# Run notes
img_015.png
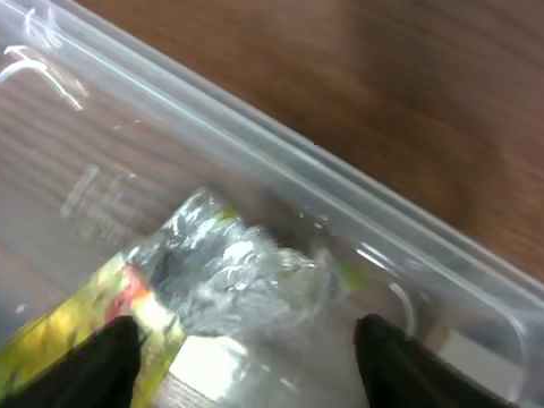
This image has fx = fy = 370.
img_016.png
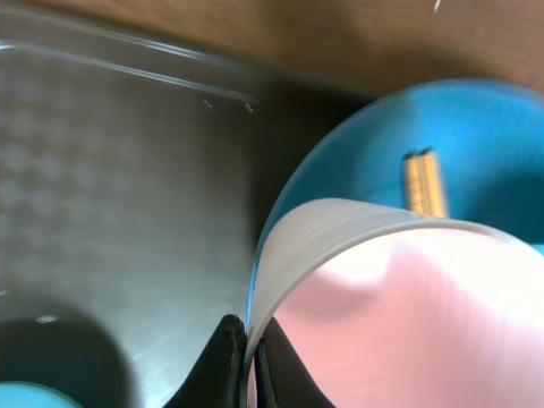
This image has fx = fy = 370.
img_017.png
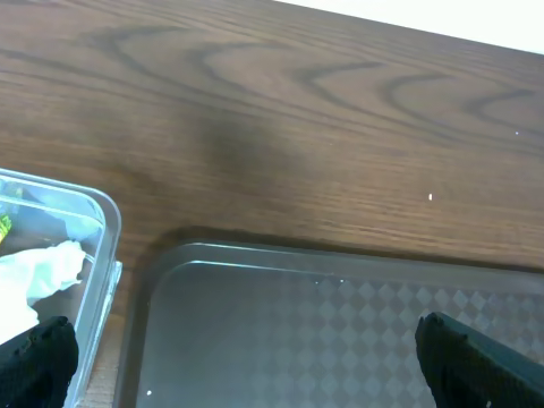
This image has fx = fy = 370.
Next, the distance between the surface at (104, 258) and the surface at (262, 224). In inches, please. around 6.1 inches
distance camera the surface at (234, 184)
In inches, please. around 12.6 inches
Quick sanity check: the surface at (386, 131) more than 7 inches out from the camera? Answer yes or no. yes
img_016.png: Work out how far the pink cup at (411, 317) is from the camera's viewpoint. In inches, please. around 5.5 inches
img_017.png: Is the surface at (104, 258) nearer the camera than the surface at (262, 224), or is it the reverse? the surface at (104, 258)
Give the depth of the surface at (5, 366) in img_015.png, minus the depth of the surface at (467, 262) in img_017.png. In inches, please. -6.1 inches
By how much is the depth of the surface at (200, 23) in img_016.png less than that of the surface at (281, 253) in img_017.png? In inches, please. 4.1 inches
